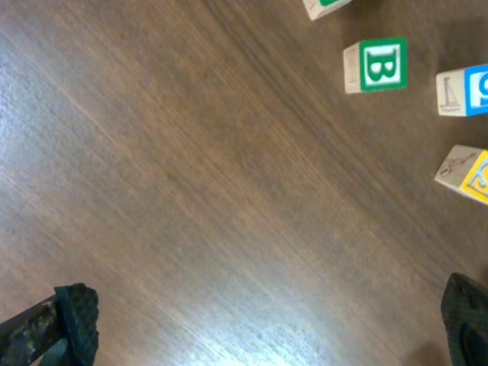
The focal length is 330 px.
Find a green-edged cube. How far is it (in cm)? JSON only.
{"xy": [375, 59], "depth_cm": 20.1}
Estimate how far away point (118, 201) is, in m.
0.243
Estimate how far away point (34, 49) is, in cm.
21.6
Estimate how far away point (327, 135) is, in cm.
24.1
